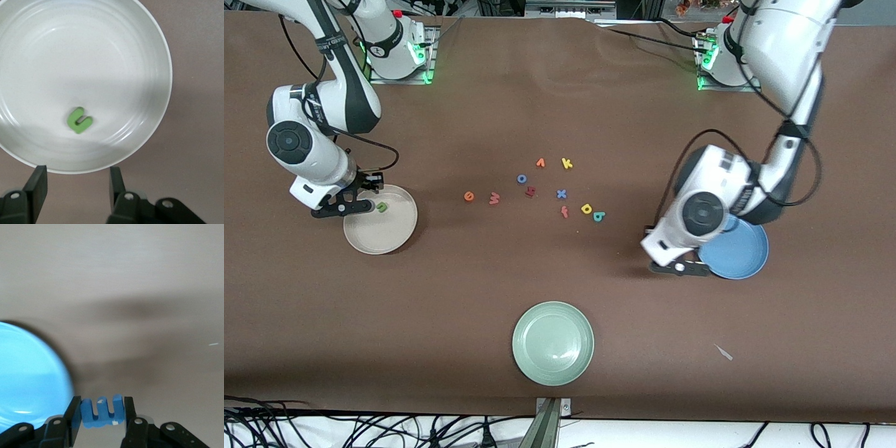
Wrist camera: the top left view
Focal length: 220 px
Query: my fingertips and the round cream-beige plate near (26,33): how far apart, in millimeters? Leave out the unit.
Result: 143
